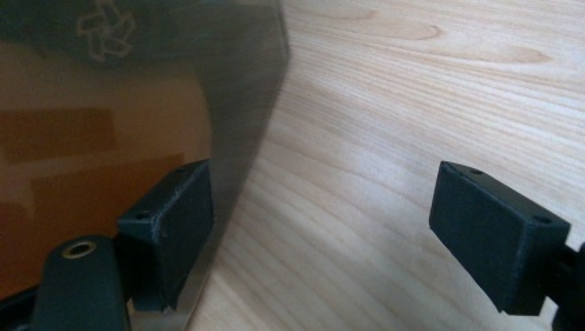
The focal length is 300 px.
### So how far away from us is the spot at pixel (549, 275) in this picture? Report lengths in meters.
0.064 m

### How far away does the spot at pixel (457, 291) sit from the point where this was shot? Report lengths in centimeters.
10.7 cm

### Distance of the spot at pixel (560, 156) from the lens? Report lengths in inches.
4.7 in

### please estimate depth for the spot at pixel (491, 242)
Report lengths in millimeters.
72 mm

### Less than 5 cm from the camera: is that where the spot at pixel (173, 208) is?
Nope

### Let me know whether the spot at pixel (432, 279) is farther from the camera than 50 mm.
Yep

